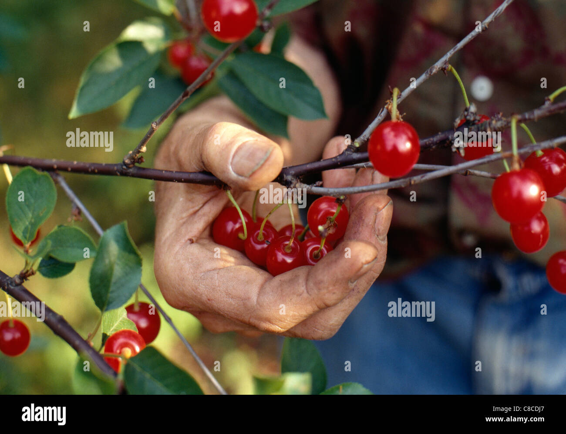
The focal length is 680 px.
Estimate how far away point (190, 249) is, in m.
0.306
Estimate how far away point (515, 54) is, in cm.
35.8
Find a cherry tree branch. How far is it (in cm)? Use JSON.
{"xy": [143, 286], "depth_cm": 27.7}
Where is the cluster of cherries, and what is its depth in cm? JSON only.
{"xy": [286, 238], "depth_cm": 28.1}
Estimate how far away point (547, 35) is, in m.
0.344
